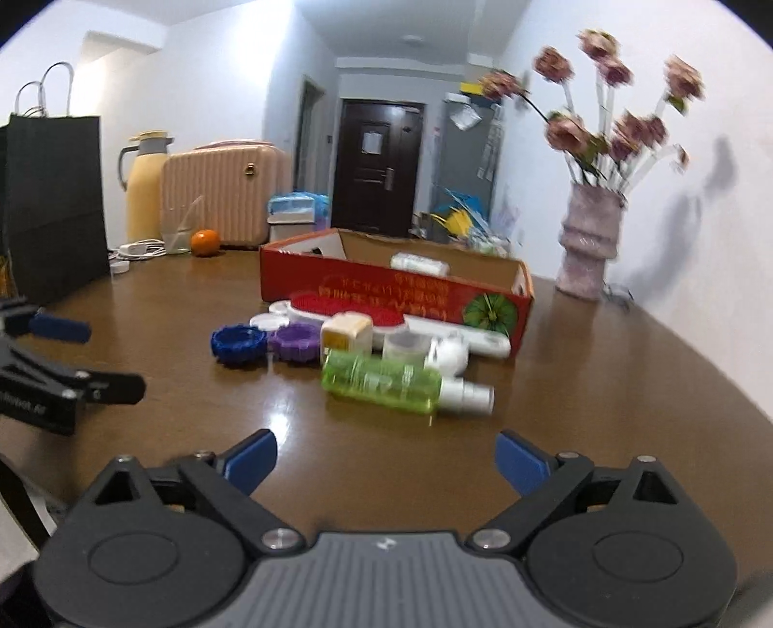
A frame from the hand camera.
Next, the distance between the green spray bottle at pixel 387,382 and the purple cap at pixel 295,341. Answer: roughly 102 mm
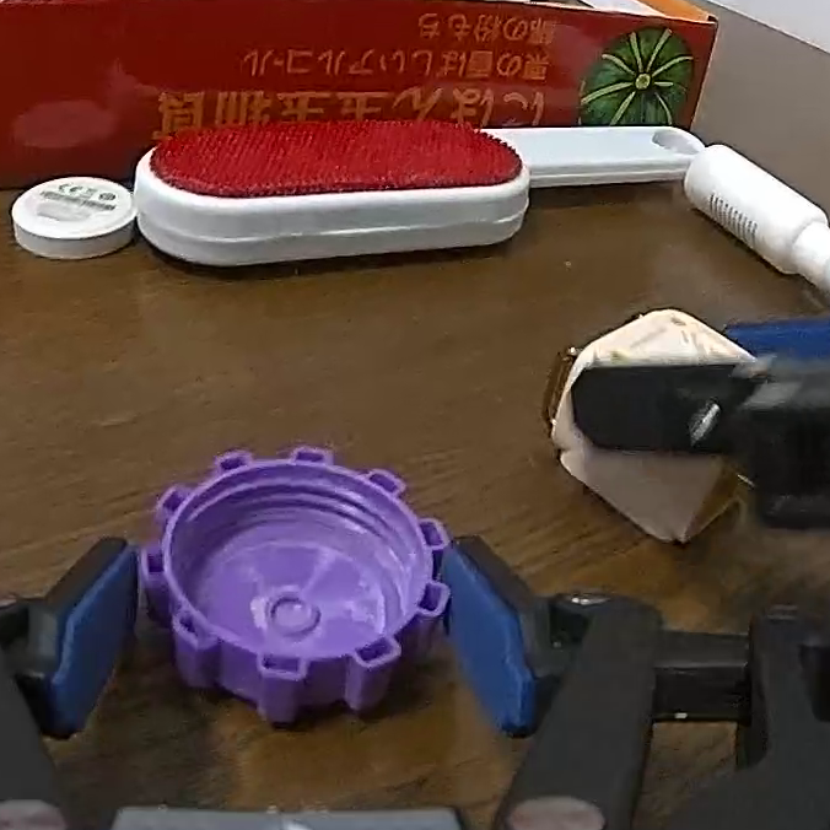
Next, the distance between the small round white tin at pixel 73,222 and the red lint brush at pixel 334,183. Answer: roughly 80 mm
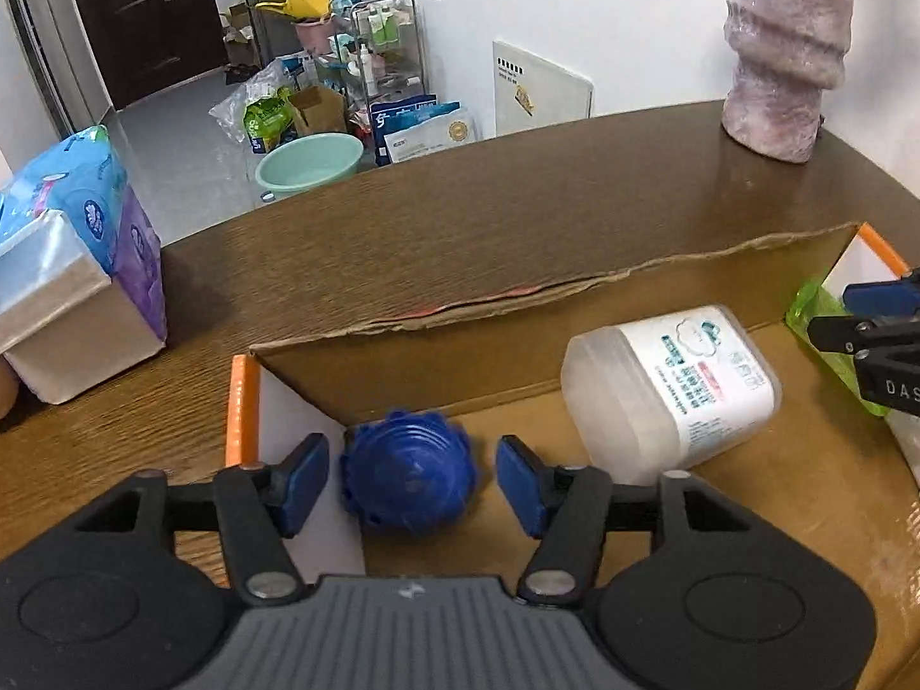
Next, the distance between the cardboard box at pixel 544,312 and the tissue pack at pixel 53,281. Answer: roughly 231 mm
